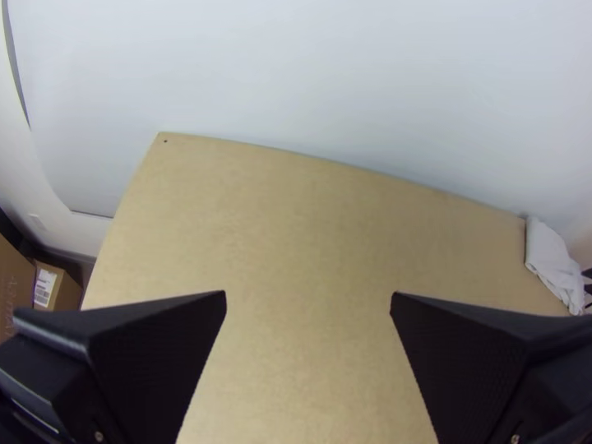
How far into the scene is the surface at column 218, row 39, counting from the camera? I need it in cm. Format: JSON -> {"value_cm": 36}
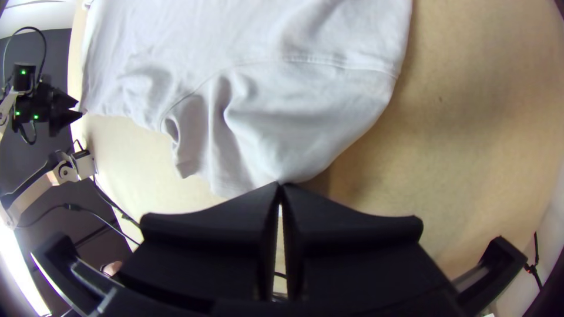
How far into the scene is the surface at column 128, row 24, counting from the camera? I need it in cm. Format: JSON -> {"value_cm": 20}
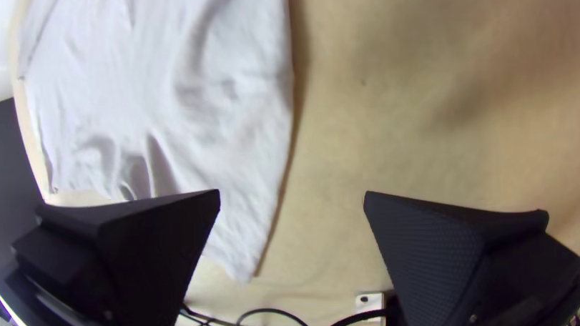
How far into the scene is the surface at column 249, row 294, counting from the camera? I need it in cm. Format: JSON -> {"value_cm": 25}
